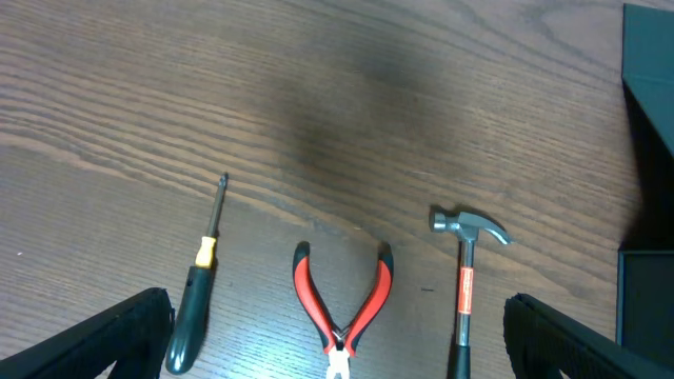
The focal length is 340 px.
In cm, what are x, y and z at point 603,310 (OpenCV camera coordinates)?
(21.9, 9.9, 28.0)

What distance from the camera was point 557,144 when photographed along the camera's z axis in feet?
0.997

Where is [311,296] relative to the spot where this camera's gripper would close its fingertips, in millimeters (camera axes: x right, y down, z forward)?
(-21, 47, 165)

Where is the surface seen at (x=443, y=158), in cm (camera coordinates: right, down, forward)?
(9.1, -2.7, 29.7)

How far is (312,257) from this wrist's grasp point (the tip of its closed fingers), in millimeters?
185

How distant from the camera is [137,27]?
0.307 m

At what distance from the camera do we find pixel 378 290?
0.866ft

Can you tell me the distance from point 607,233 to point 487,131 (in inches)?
5.29

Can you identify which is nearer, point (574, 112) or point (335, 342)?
point (335, 342)

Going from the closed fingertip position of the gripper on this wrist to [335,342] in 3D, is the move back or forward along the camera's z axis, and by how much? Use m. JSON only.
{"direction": "forward", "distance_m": 0.162}

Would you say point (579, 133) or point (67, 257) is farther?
point (579, 133)

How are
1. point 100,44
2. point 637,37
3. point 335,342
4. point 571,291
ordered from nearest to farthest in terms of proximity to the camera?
point 335,342 → point 571,291 → point 100,44 → point 637,37

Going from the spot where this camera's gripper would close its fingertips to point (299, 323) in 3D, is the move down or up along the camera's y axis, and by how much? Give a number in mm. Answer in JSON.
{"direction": "down", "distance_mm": 72}

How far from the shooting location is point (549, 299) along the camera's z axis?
280 mm

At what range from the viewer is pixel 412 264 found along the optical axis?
280 mm

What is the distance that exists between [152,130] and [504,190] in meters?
0.308

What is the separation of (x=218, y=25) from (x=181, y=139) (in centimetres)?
11.2

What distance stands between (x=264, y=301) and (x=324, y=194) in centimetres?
9.8

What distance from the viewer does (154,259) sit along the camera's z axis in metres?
0.272

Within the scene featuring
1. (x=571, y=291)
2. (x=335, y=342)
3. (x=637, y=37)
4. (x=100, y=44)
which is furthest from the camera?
(x=637, y=37)

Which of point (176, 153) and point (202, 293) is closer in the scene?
point (202, 293)

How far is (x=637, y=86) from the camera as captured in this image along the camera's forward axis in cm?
31.6

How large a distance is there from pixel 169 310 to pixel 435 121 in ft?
0.865

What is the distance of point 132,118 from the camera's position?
292 millimetres

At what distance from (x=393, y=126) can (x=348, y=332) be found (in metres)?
0.175

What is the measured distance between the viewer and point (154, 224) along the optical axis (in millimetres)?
277

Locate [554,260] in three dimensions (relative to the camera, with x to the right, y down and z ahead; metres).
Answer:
(0.181, 0.059, 0.285)
